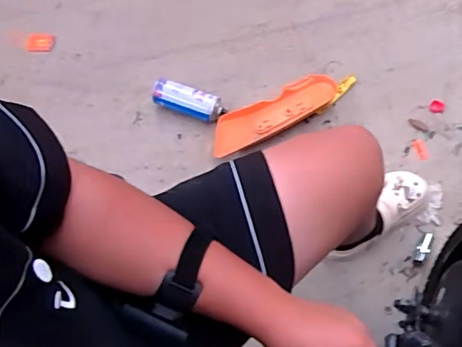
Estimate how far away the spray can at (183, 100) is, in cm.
120.1
